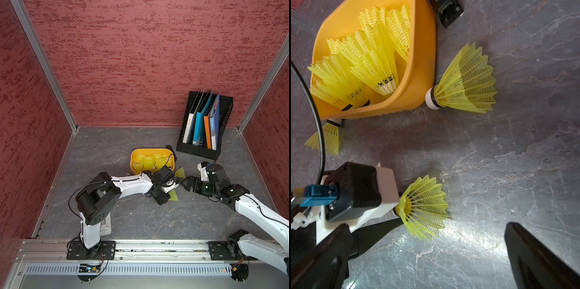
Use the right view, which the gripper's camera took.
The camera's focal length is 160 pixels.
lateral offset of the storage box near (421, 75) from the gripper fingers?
left by 0.8 centimetres
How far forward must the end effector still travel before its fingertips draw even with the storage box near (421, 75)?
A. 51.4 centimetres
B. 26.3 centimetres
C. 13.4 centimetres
C
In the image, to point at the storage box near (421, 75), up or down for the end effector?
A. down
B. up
B
